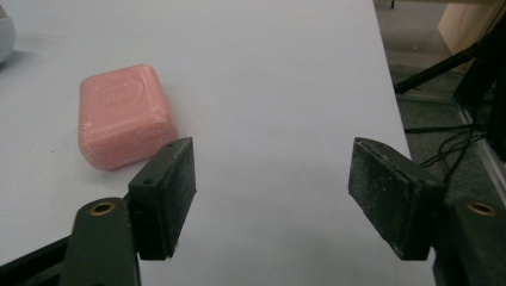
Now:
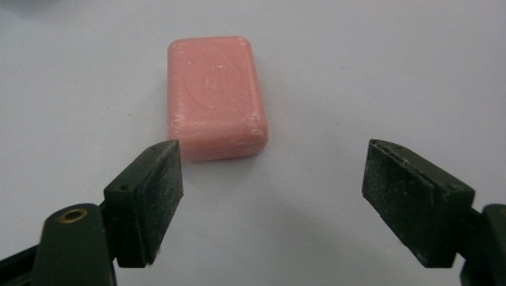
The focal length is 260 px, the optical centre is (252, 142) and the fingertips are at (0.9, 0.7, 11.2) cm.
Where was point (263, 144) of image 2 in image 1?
[172, 133]
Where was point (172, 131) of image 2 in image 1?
[81, 137]
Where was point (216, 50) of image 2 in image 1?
[121, 75]
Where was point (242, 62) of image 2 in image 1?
[144, 77]
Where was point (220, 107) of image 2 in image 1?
[125, 109]
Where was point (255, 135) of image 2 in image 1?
[159, 122]
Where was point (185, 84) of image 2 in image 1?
[94, 102]
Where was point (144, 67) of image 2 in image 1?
[66, 113]
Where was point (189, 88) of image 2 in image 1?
[97, 104]
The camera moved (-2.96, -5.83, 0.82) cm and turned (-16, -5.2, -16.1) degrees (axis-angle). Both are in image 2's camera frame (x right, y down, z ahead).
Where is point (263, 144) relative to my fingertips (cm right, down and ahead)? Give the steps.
Same point in image 1: (172, 133)
Lens distortion: small
Corrected for the turn = (172, 133) rotated by (16, 5.2, 16.1) degrees = (209, 40)
Disparity in y = 40 - 144 = -104 px
Pixels from centre = 40 - 142 = -102 px
Depth = (focal length * move down - pixels from centre * move ahead) / disparity = (260 * (-5.83) - (-102) * 0.82) / (-104) = (-1515.8 - (-83.64)) / (-104) = -1432.16 / (-104) = 13.8 cm
Right of the camera = (x - centre x) * depth / focal length = (263 - 252) * 13.8 / 260 = 0.6 cm
Down from the camera = (y - centre y) * depth / focal length = (144 - 142) * 13.8 / 260 = 0.1 cm
From the fingertips = (right, down, depth) - fingertips = (0.6, 0.1, 13.8) - (0.9, 0.7, 11.2) = (-0.3, -0.6, 2.6) cm
Would closing now pinch that exact spot? no
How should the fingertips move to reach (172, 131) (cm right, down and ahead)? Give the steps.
Same point in image 1: (81, 137)
Lens distortion: small
Corrected for the turn = (81, 137) rotated by (16, 5.2, 16.1) degrees = (121, 19)
Disparity in y = 19 - 131 = -112 px
Pixels from centre = 19 - 142 = -123 px
Depth = (focal length * move down - pixels from centre * move ahead) / disparity = (260 * (-5.83) - (-123) * 0.82) / (-112) = (-1515.8 - (-100.86)) / (-112) = -1414.94 / (-112) = 12.6 cm
Right of the camera = (x - centre x) * depth / focal length = (172 - 252) * 12.6 / 260 = -3.9 cm
Down from the camera = (y - centre y) * depth / focal length = (131 - 142) * 12.6 / 260 = -0.5 cm
From the fingertips = (right, down, depth) - fingertips = (-3.9, -0.5, 12.6) - (0.9, 0.7, 11.2) = (-4.8, -1.2, 1.4) cm
Would closing now pinch that exact spot? no
